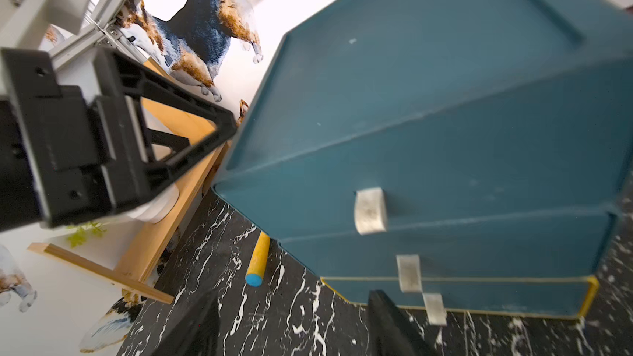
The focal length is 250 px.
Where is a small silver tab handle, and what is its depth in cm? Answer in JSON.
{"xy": [370, 211], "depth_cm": 12.2}
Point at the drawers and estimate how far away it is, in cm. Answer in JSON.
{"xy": [448, 175], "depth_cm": 11.3}
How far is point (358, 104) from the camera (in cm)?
13.0
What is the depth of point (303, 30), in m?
0.260
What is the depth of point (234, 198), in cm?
16.3
